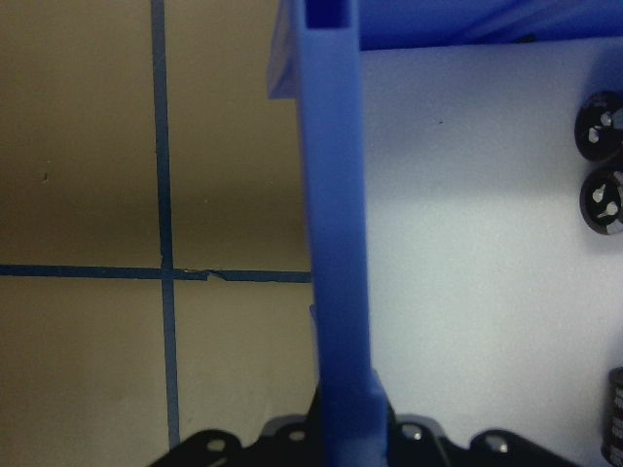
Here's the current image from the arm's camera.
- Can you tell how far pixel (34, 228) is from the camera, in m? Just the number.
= 0.378
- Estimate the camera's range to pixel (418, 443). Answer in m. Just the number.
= 0.112
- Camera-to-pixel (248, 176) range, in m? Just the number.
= 0.377
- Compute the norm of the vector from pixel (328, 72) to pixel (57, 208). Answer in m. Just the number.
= 0.365
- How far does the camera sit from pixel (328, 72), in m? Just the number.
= 0.082
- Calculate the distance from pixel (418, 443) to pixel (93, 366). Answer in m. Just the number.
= 0.377
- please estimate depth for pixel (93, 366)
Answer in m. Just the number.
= 0.406
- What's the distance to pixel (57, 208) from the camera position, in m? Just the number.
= 0.375
